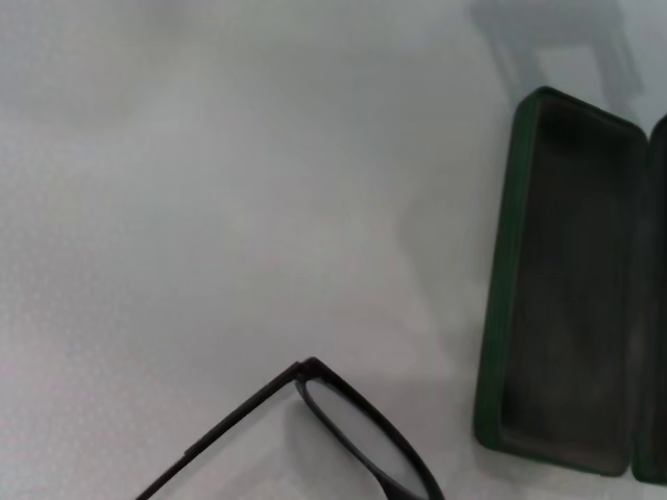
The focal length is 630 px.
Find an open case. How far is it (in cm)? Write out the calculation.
Location: (568, 282)
Opposite edges: (568, 466), (607, 114)
Span in pixels = √((607 - 568)² + (466 - 114)²) = 354 px
Physical span ≈ 16.1 cm
Distance from the camera = focal length · physical span / span in pixels = 630 · 16.1 / 354 = 28.7 cm
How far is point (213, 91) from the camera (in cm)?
23.6
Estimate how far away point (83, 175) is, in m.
0.214
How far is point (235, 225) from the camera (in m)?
0.229
